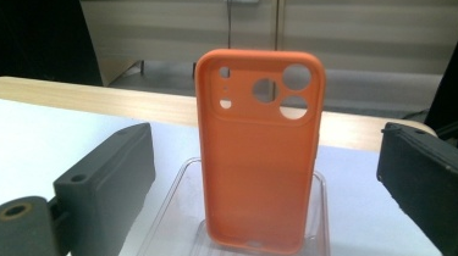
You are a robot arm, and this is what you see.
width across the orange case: 7.4 cm
